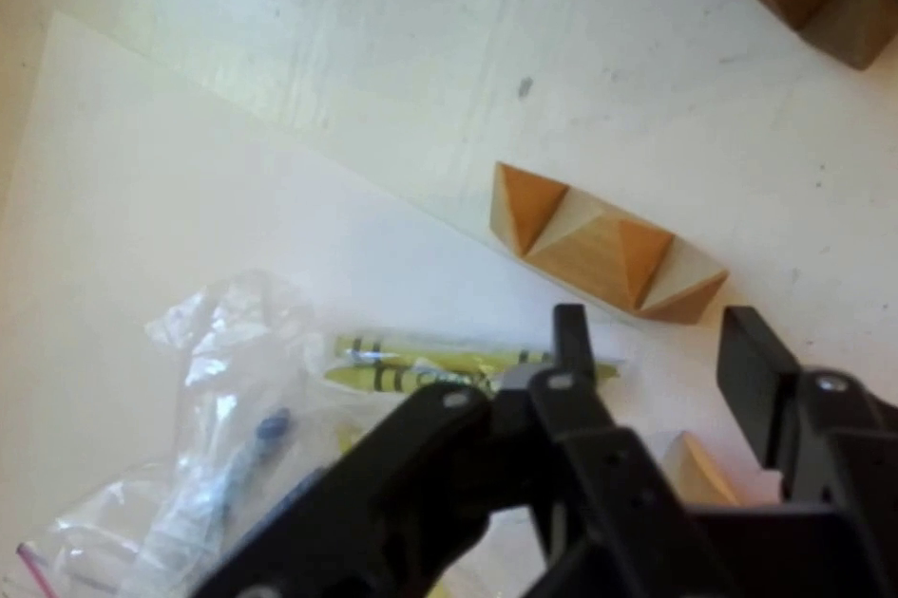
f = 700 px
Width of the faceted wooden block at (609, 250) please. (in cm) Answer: It's about 2.4 centimeters across.
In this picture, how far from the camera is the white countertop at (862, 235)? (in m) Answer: Approximately 0.177 meters.
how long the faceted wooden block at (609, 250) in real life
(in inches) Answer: Approximately 2.4 inches.
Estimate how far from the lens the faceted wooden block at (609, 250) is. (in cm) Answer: 17.4 centimeters or so.
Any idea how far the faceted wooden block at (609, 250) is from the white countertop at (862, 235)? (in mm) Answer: 65 millimeters or so.
